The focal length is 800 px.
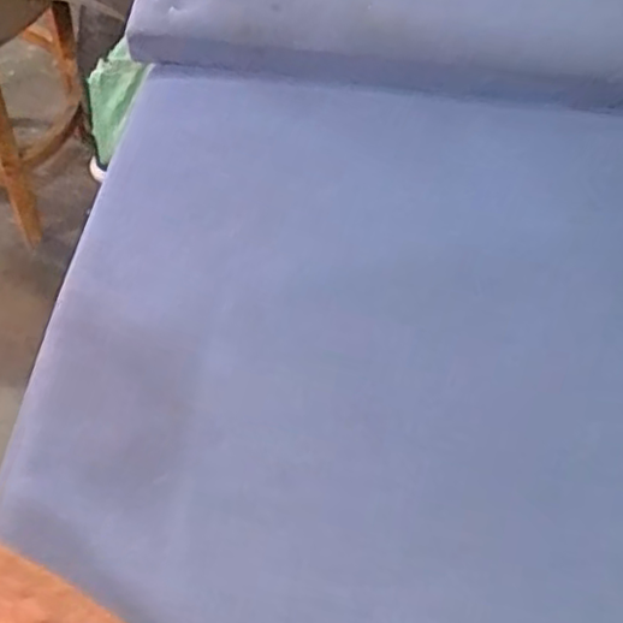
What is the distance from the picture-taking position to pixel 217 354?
0.604m

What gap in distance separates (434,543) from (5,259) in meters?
1.217

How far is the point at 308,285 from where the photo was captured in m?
0.646

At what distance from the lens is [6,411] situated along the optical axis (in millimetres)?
1358

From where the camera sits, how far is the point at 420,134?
72.0cm

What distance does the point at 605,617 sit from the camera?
0.518 metres

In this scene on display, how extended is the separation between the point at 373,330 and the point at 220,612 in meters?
0.233

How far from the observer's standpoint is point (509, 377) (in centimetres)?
59.5

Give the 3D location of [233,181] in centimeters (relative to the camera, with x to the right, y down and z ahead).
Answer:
(-7.1, -11.9, 71.2)

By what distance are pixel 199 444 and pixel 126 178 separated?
27.3 centimetres

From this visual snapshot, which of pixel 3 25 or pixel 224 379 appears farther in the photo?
pixel 3 25

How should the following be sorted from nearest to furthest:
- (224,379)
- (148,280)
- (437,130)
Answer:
1. (224,379)
2. (148,280)
3. (437,130)

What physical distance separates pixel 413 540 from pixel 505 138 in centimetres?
36.6

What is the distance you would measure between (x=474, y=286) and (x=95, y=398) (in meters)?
0.306

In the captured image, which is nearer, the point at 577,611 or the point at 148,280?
the point at 577,611

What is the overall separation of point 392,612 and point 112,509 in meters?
0.192

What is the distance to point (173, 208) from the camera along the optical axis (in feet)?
2.278

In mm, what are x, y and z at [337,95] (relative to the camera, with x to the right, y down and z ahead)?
(23, -205, 750)

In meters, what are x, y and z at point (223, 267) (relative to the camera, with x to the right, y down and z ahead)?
(-0.075, -0.037, 0.659)

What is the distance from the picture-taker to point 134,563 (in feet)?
1.695

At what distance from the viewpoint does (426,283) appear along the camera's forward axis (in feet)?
2.121

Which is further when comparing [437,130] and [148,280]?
[437,130]

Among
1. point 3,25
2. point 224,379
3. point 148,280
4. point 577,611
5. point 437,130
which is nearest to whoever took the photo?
point 577,611
